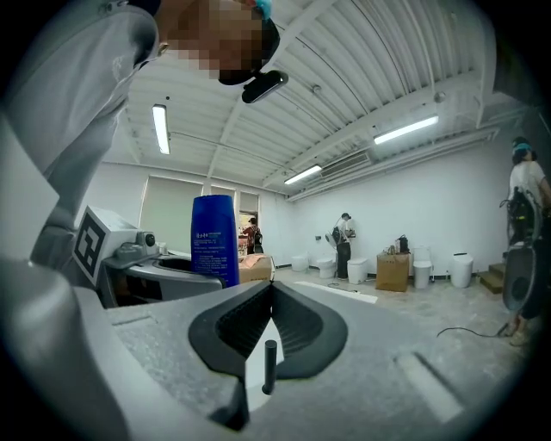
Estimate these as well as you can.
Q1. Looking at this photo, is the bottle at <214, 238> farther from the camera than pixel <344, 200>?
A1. No.

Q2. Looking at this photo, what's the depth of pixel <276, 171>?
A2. The camera is 345.8 cm from pixel <276, 171>.

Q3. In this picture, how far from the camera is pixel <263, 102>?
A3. Roughly 149.5 cm from the viewpoint.

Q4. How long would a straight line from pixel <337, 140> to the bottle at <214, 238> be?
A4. Approximately 254.8 cm.

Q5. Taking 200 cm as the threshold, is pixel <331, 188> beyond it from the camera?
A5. Yes.

